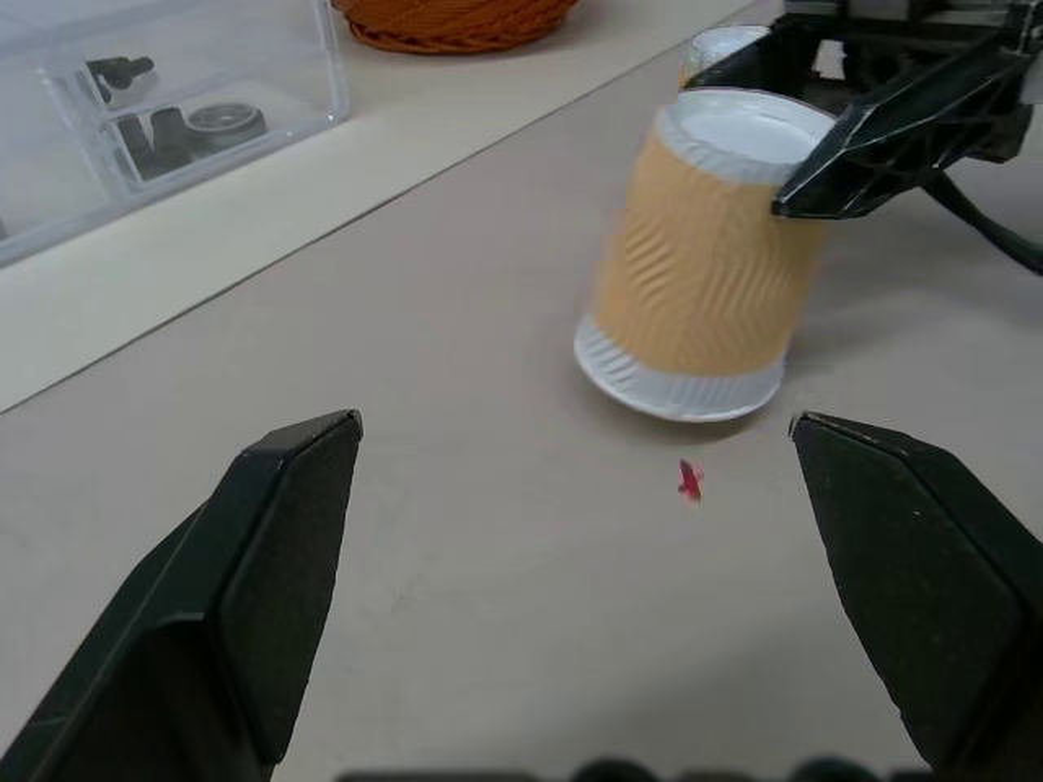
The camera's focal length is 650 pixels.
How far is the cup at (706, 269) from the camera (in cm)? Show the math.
Physical span ≈ 10.5 cm
Endpoints: (658, 416), (766, 93)
Span in the image = sqrt((766 - 658)^2 + (416 - 93)^2) = 341 px
Distance from the camera = focal length * physical span / span in the image = 650 * 10.5 / 341 = 20.0 cm
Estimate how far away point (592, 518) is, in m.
0.202
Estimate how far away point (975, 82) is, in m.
0.161
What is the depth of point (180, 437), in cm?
23.2
